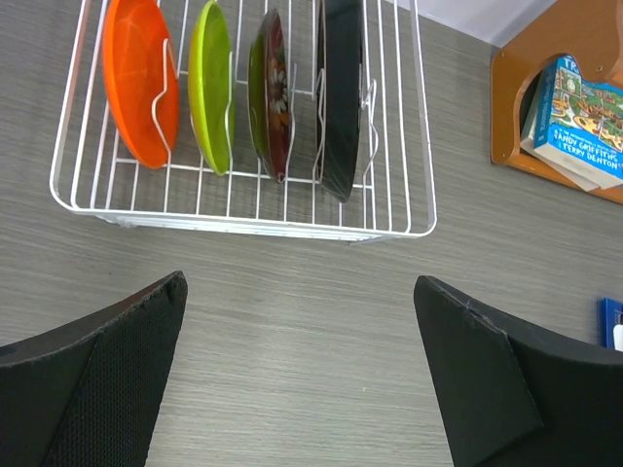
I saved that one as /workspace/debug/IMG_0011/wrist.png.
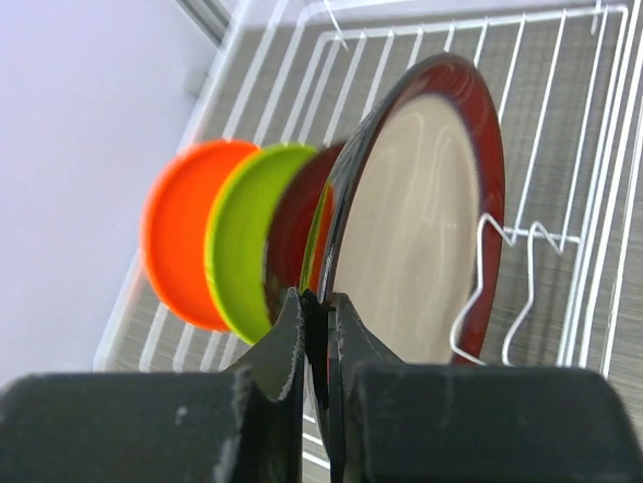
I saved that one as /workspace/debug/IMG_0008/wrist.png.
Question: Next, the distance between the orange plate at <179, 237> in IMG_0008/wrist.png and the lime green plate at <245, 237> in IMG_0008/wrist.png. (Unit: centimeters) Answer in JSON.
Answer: {"result_cm": 6.1}

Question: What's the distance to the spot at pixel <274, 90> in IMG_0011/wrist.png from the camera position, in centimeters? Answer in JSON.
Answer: {"result_cm": 29.3}

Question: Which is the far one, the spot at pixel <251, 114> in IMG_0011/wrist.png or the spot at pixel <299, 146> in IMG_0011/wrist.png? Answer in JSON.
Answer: {"result": "spot at pixel <299, 146> in IMG_0011/wrist.png"}

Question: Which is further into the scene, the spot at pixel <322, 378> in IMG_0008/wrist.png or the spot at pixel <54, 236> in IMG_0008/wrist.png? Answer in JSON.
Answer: {"result": "spot at pixel <54, 236> in IMG_0008/wrist.png"}

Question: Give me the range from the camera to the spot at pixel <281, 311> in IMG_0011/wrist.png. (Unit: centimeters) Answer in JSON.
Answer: {"result_cm": 39.8}

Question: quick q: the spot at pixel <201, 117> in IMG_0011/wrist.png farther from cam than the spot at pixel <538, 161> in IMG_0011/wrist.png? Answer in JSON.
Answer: {"result": false}

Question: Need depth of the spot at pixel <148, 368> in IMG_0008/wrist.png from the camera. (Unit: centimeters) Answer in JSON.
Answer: {"result_cm": 45.0}

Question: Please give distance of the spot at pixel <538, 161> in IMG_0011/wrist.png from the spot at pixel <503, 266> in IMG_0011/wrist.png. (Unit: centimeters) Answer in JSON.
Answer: {"result_cm": 15.9}

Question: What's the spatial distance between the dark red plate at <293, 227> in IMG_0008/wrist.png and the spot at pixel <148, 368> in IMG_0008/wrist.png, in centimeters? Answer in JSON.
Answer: {"result_cm": 29.9}

